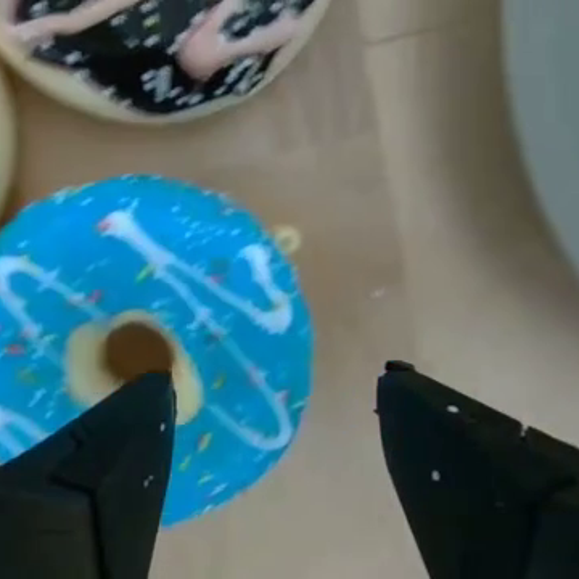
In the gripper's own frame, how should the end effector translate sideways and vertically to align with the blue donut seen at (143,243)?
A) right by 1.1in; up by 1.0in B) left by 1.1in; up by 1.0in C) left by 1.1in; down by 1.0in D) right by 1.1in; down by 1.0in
B) left by 1.1in; up by 1.0in
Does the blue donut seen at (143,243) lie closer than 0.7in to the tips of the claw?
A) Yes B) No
B) No
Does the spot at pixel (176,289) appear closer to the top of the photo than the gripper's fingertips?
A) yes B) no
A) yes
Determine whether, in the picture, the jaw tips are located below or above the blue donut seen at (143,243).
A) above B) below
B) below
